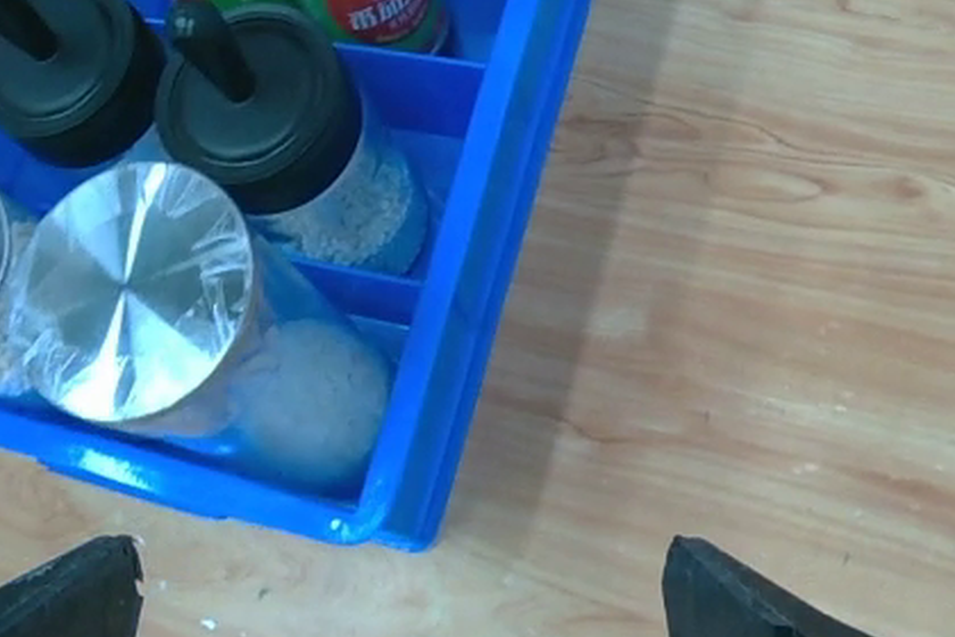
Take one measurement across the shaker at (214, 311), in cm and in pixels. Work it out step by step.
Actual span: about 5.9 cm
Endpoints: (170, 441), (245, 222)
Span in pixels = sqrt((245 - 170)^2 + (441 - 222)^2) = 231 px
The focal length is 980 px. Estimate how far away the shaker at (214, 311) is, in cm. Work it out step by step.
Depth = focal length * actual span / span in pixels = 980 * 5.9 / 231 = 25.0 cm
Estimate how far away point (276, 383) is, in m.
0.267
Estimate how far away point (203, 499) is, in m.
0.305
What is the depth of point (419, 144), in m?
0.393
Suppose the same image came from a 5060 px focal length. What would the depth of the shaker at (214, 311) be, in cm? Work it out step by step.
Depth = focal length * actual span / span in pixels = 5060 * 5.9 / 231 = 129.2 cm
